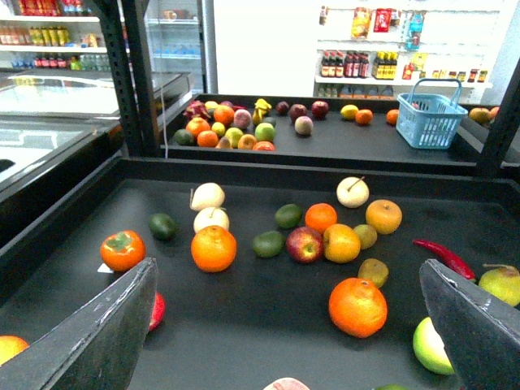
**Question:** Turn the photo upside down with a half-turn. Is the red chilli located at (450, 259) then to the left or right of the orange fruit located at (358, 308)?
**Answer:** left

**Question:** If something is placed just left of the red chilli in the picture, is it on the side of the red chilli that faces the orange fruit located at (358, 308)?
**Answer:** yes

